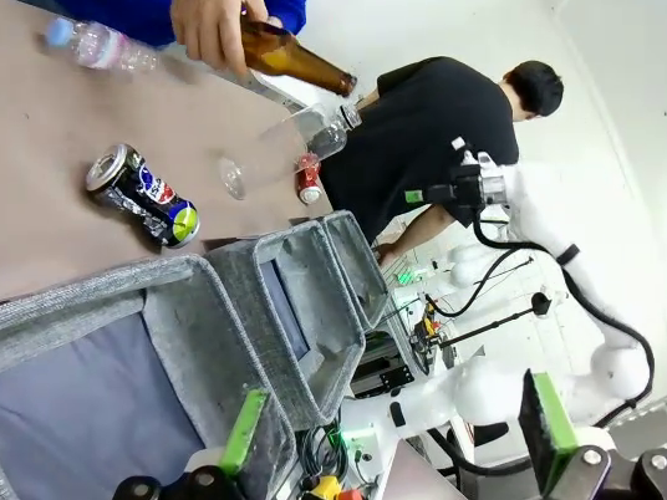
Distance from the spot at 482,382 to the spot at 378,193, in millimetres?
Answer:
613 mm
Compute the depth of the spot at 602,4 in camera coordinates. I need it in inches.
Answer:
85.5 in
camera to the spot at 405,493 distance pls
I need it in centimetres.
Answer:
105.8 cm
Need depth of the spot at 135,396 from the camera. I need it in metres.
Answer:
0.362 m
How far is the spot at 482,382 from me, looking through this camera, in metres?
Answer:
0.890 m
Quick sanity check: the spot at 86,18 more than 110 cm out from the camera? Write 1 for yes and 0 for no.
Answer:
0
